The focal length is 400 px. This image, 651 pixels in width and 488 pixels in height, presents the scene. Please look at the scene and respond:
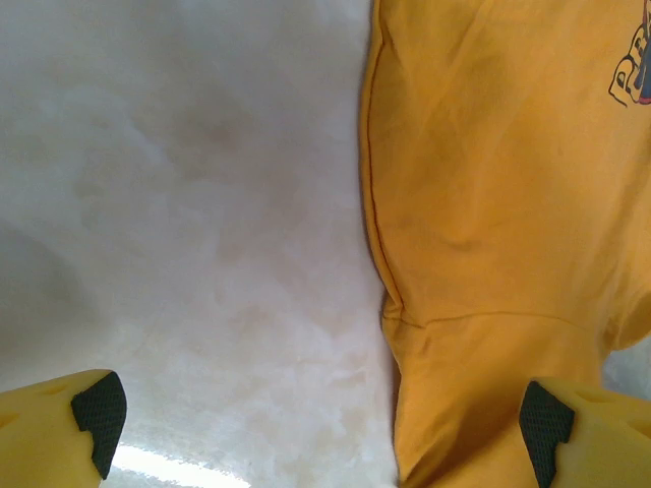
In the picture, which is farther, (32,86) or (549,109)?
(549,109)

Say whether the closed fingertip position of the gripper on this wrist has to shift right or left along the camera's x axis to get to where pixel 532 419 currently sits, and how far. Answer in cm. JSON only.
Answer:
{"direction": "right", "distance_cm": 4.8}

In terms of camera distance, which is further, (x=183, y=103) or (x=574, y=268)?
(x=574, y=268)

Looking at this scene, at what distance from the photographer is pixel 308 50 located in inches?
5.23

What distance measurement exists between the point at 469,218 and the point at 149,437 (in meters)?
0.153

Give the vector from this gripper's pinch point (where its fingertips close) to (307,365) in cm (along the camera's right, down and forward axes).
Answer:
(-0.5, 1.0, 5.5)

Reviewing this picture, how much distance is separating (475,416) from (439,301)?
0.072 metres

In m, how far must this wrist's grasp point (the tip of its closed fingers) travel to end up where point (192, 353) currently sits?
0.051

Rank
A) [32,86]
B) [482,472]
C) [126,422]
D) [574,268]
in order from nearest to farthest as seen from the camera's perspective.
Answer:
[32,86] → [126,422] → [482,472] → [574,268]

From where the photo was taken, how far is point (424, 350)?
0.174 meters

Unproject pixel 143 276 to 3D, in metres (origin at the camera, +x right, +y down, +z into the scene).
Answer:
(-0.050, 0.008, 0.114)

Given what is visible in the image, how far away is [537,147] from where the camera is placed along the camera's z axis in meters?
0.204

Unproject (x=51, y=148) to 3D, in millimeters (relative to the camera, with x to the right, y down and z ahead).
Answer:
(-67, -25, 99)

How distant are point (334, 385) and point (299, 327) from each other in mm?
31

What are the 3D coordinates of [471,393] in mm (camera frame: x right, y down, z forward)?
(76, 73, 199)

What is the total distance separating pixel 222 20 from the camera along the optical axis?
0.117 meters

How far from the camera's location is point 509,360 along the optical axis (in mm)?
212

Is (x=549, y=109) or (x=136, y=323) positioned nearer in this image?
(x=136, y=323)

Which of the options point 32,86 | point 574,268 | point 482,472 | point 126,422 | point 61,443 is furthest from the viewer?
point 574,268

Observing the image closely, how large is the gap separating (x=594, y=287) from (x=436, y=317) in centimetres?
14.8

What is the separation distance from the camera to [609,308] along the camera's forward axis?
27.1 cm

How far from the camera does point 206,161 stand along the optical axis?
4.72 inches

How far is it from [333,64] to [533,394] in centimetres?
11.7

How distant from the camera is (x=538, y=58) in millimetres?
192

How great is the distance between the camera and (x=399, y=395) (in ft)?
0.564

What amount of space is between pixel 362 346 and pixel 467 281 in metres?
0.063

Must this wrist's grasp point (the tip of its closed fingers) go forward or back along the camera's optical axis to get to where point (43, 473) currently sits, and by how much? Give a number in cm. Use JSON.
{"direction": "back", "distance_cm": 2.5}
